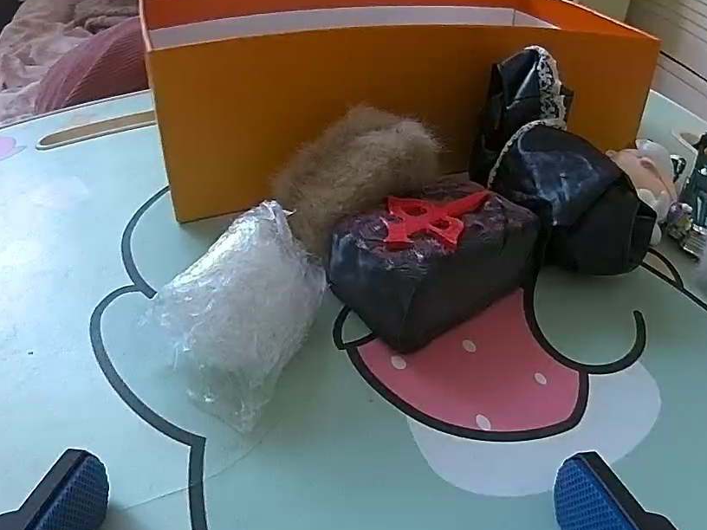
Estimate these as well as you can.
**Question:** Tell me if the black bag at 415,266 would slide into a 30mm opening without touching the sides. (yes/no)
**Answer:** no

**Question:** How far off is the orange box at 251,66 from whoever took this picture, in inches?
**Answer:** 6.7in

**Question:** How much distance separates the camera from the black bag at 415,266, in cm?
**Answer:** 14.0cm

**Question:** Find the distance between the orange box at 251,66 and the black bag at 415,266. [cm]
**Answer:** 9.2cm

